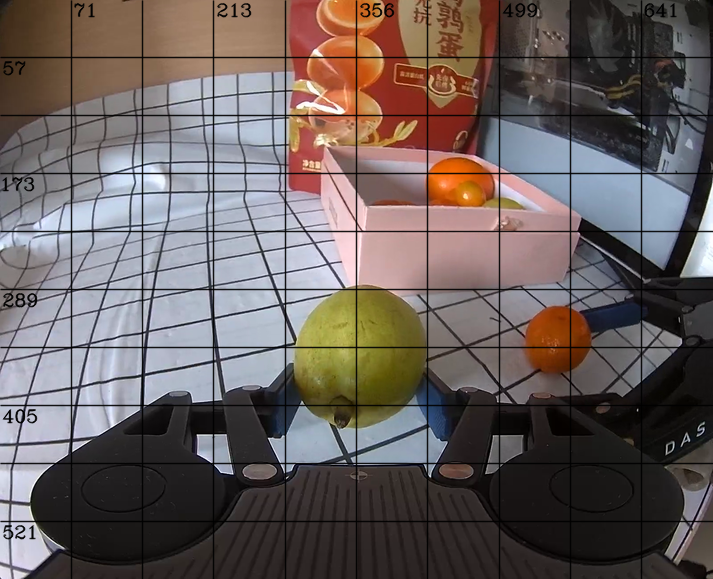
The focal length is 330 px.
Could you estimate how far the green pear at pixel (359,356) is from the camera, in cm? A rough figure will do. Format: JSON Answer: {"result_cm": 11}
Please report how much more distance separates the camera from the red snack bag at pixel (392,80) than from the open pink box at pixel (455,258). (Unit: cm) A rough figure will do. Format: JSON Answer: {"result_cm": 10}
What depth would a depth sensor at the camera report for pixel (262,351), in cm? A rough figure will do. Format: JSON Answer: {"result_cm": 18}
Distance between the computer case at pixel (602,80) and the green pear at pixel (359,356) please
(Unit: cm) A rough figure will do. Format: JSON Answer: {"result_cm": 42}
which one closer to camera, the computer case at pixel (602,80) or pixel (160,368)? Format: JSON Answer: {"result": "pixel (160,368)"}
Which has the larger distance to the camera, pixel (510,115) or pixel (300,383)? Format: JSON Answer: {"result": "pixel (510,115)"}
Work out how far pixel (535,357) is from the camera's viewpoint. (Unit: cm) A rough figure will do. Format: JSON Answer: {"result_cm": 17}
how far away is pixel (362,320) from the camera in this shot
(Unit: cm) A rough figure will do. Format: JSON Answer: {"result_cm": 12}
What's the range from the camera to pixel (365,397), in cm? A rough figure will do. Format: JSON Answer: {"result_cm": 11}
